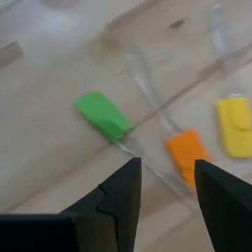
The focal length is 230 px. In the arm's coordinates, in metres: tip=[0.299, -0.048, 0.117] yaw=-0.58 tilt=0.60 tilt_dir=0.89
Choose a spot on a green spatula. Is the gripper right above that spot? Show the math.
Green spatula: at (103, 116)
Where the gripper would land: (148, 178)
Error right in the picture: about -0.051 m
Error up in the picture: about 0.068 m
Picture right, in the arm's axes = (cos(yaw), sin(yaw)) = (cos(-0.58), sin(-0.58)) = (0.836, -0.548)
Picture up, in the arm's axes = (-sin(yaw), cos(yaw)) = (0.548, 0.836)
Move = error right * picture right + error up * picture up = -0.051 * (0.836, -0.548) + 0.068 * (0.548, 0.836) = (-0.005, 0.085) m
Goal = tip + move = (0.299, -0.048) + (-0.005, 0.085) = (0.294, 0.037) m
Length of the move = sqrt((-0.005)^2 + 0.085^2) = 0.085 m
Lined up (within 0.02 m)? 0.085 >= 0.02, so no
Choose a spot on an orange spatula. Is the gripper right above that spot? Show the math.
Orange spatula: at (188, 155)
Where the gripper would land: (148, 178)
Error right in the picture: about 0.042 m
Error up in the picture: about 0.024 m
Picture right, in the arm's axes = (cos(yaw), sin(yaw)) = (cos(-0.58), sin(-0.58)) = (0.836, -0.548)
Picture up, in the arm's axes = (-sin(yaw), cos(yaw)) = (0.548, 0.836)
Move = error right * picture right + error up * picture up = 0.042 * (0.836, -0.548) + 0.024 * (0.548, 0.836) = (0.048, -0.003) m
Goal = tip + move = (0.299, -0.048) + (0.048, -0.003) = (0.347, -0.051) m
Length of the move = sqrt(0.048^2 + (-0.003)^2) = 0.048 m
Lined up (within 0.02 m)? 0.048 >= 0.02, so no
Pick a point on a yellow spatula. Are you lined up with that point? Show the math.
Yellow spatula: at (237, 126)
Where the gripper would land: (148, 178)
Error right in the picture: about 0.098 m
Error up in the picture: about 0.056 m
Picture right, in the arm's axes = (cos(yaw), sin(yaw)) = (cos(-0.58), sin(-0.58)) = (0.836, -0.548)
Picture up, in the arm's axes = (-sin(yaw), cos(yaw)) = (0.548, 0.836)
Move = error right * picture right + error up * picture up = 0.098 * (0.836, -0.548) + 0.056 * (0.548, 0.836) = (0.113, -0.007) m
Goal = tip + move = (0.299, -0.048) + (0.113, -0.007) = (0.412, -0.055) m
Length of the move = sqrt(0.113^2 + (-0.007)^2) = 0.113 m
Lined up (within 0.02 m)? 0.113 >= 0.02, so no
